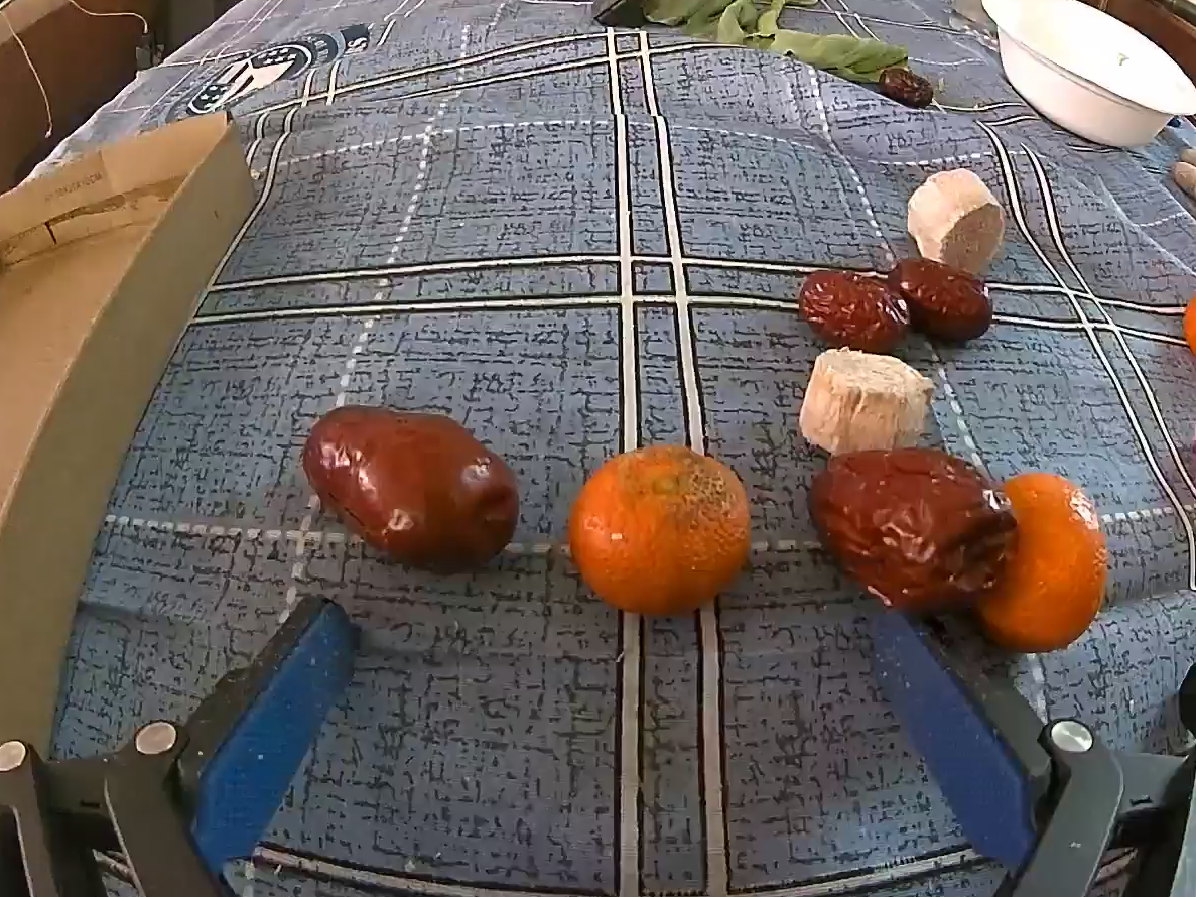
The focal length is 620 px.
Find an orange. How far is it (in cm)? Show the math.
Location: (659, 527)
Endpoints: (569, 530), (749, 530)
Apparent span = 749 - 569 = 180 px
Physical span ≈ 3.0 cm
Depth = focal length * physical span / apparent span = 620 * 3.0 / 180 = 10.3 cm
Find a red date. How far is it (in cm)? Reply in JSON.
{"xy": [849, 308], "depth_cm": 14.6}
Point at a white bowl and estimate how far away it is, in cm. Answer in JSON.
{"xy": [1084, 68], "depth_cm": 27.0}
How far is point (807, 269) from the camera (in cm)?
17.2
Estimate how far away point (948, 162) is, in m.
0.204
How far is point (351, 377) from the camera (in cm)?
14.8
